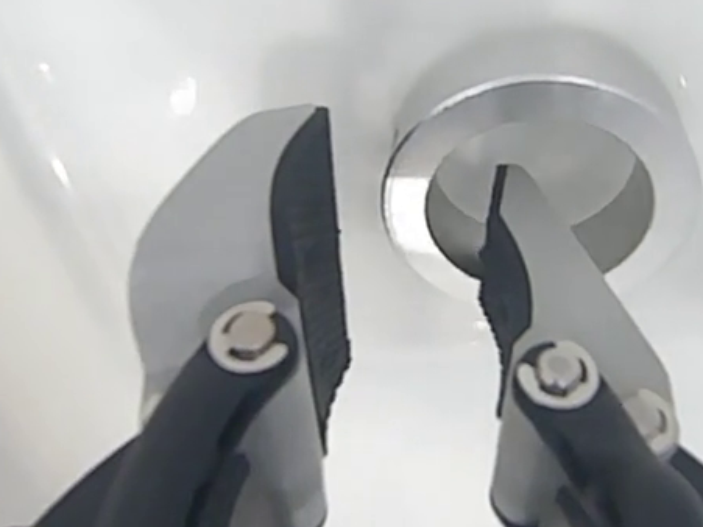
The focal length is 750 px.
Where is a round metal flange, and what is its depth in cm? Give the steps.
Pixel: (568, 108)
Edges: (386, 168), (693, 152)
Apparent size = √((693 - 386)² + (168 - 152)²) = 307 px
Physical size ≈ 4.9 cm
Distance = focal length × physical size / apparent size = 750 × 4.9 / 307 = 12.0 cm
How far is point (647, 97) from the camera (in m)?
0.117
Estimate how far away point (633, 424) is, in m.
0.083
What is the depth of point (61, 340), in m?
0.176
